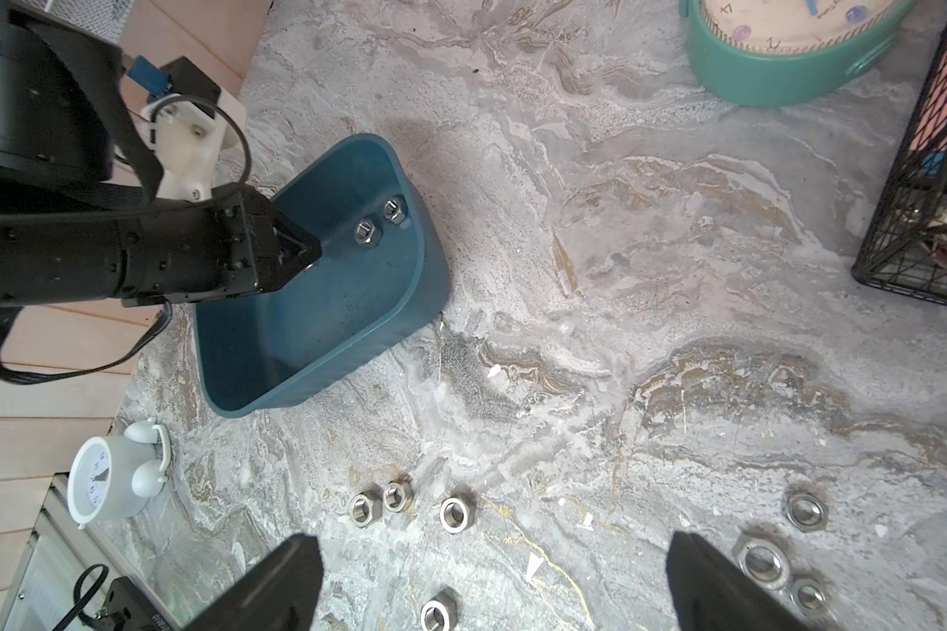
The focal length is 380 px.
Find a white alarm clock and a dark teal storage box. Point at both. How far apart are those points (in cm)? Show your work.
White alarm clock: at (119, 467), depth ≈ 41.2 cm
Dark teal storage box: at (282, 342), depth ≈ 40.0 cm
Difference in the image plane ≈ 22.4 cm
Depth difference = 41.2 − 40.0 = 1.2 cm
Distance = √(difference in the image plane² + depth difference²) = √(22.4² + 1.2²) = 22.4 cm
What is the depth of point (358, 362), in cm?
33.2
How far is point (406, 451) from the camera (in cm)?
32.5
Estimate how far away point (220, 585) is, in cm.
37.6
